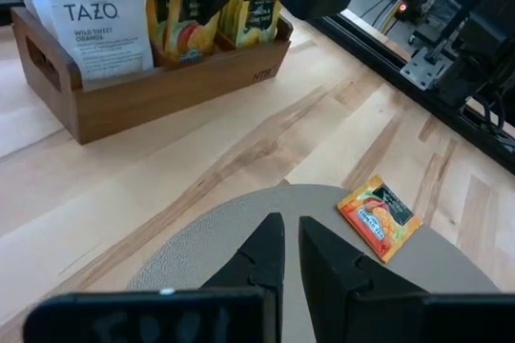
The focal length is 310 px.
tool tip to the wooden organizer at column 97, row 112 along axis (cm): 13
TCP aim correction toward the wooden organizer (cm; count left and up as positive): 13, 2
